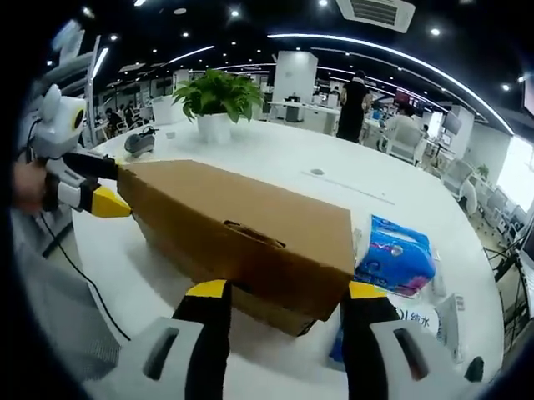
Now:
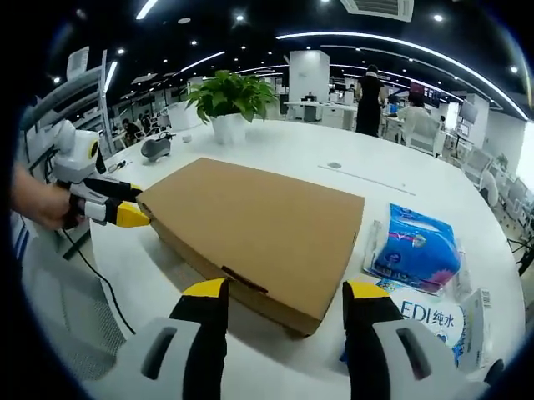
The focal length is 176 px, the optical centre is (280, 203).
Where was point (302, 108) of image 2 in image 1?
[285, 108]
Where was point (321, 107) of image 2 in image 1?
[304, 108]
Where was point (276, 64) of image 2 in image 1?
[263, 62]
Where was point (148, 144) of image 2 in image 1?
[131, 139]
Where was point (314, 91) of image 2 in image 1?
[298, 91]
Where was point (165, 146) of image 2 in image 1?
[149, 142]
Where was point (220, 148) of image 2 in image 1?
[203, 147]
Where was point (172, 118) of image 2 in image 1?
[156, 112]
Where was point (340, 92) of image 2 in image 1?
[323, 95]
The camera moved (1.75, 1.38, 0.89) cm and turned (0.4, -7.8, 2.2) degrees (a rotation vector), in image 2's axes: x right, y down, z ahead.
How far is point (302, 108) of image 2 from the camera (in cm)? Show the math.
Match in image 1: (285, 108)
Lens distortion: too large to triangulate
Estimated depth ≈ 426.3 cm
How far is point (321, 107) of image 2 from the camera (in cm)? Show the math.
Match in image 1: (304, 108)
Lens distortion: too large to triangulate
Estimated depth ≈ 274.7 cm
